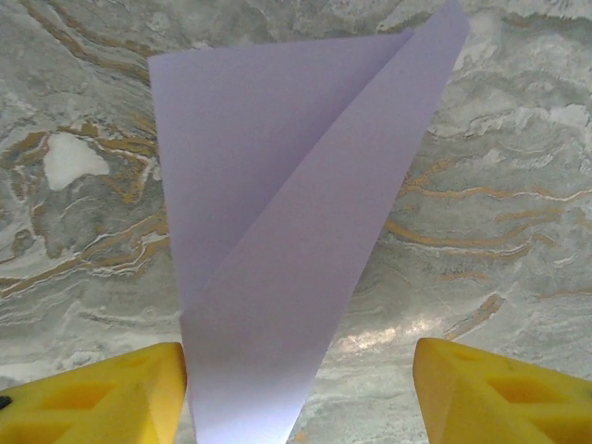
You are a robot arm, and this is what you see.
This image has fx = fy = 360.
Input: How far forward until the jaws are level with the paper plane at pixel x=277, y=231?
A: 2.3 cm
B: 4.4 cm
Output: A
Input: Please give the horizontal and the vertical move that line up the jaws with the paper plane at pixel x=277, y=231.
A: left 0.7 cm and up 2.5 cm
B: left 0.7 cm and down 2.5 cm
Output: A
